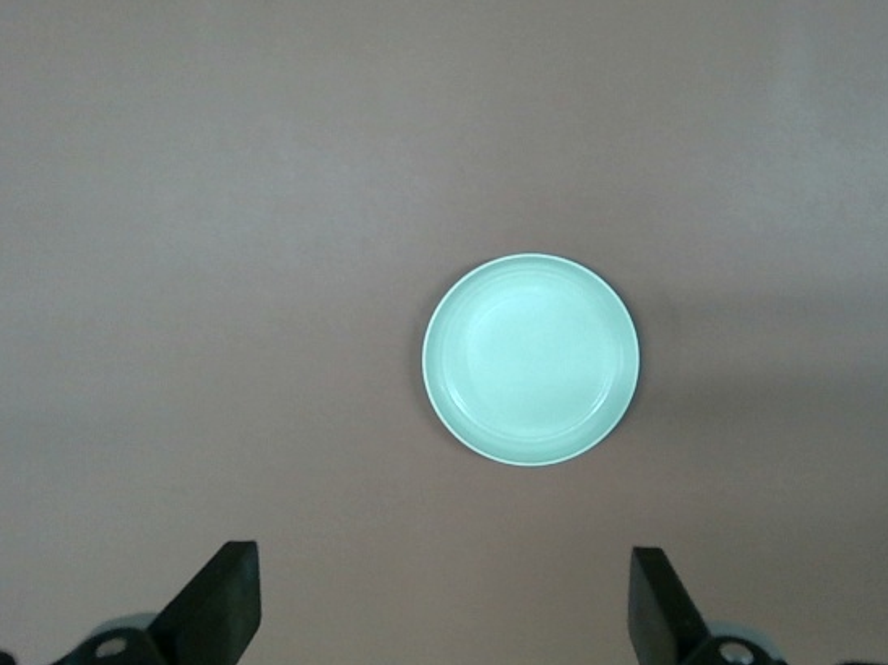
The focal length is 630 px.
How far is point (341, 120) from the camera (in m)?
0.578
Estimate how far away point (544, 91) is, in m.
0.572
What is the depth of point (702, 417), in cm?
61.3
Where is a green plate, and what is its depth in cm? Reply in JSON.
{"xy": [530, 360], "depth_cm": 60.2}
